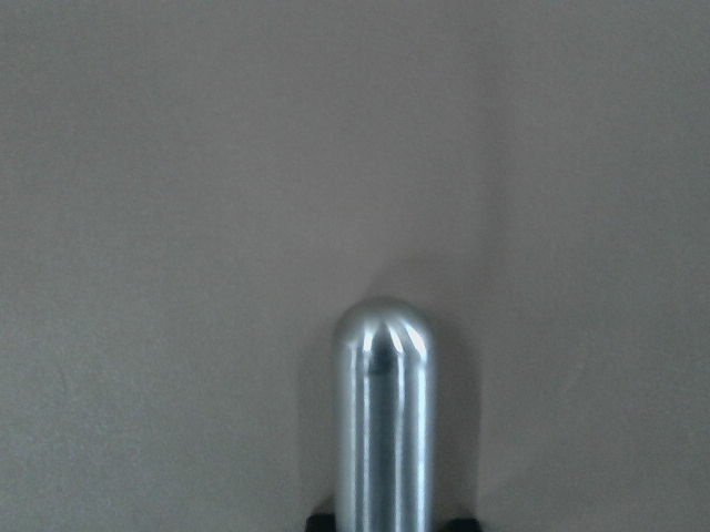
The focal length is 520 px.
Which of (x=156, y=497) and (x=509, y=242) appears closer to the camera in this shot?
(x=509, y=242)

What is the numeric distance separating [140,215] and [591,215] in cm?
10.9

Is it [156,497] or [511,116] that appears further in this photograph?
[156,497]

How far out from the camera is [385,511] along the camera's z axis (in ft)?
0.425

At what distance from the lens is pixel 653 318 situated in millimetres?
129

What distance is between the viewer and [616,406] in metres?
0.136

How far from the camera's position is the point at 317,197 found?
0.405 ft

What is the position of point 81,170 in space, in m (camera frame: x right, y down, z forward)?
(-0.066, -0.024, 0.124)

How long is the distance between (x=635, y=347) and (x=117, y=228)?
5.25 inches

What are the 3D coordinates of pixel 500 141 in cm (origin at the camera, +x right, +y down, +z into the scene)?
(3.3, -2.9, 11.8)

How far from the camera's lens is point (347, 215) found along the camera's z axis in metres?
0.124

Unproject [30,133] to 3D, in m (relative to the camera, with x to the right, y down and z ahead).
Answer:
(-0.077, -0.032, 0.122)

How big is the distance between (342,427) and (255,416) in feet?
0.083

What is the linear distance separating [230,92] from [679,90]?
0.100m

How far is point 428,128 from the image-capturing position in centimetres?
11.8

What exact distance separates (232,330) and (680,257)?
0.112 meters

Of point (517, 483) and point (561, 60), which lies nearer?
point (561, 60)

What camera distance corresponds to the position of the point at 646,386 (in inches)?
5.28

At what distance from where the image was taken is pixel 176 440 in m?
0.144

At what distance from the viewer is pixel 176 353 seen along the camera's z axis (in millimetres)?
136

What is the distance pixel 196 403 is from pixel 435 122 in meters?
0.096
